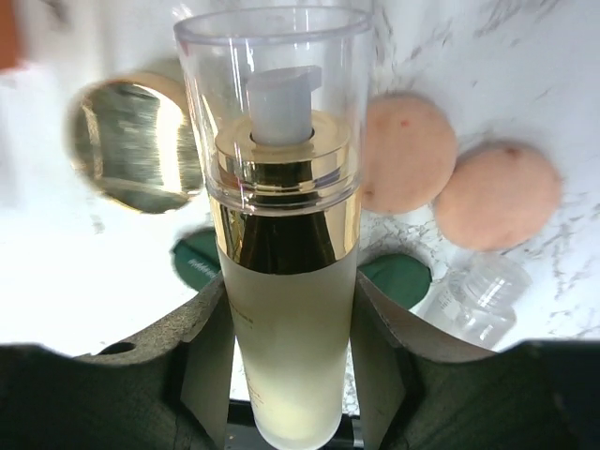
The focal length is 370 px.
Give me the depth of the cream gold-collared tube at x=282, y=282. 0.099 m
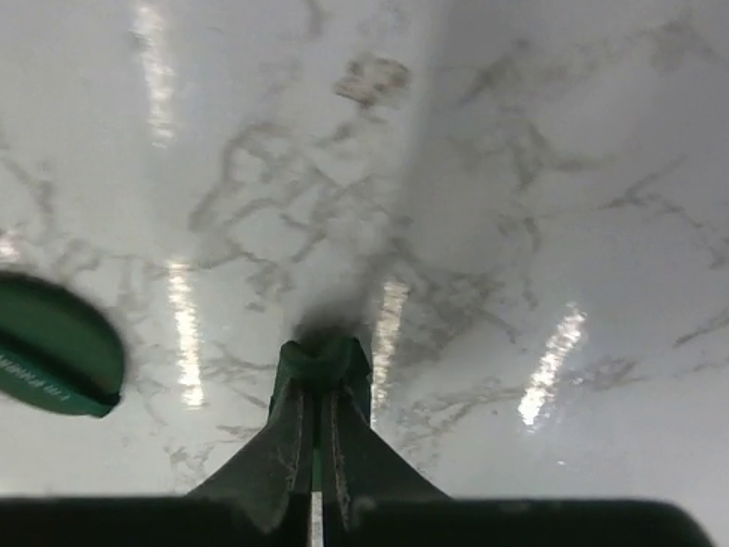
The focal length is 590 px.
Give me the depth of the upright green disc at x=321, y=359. 0.145 m
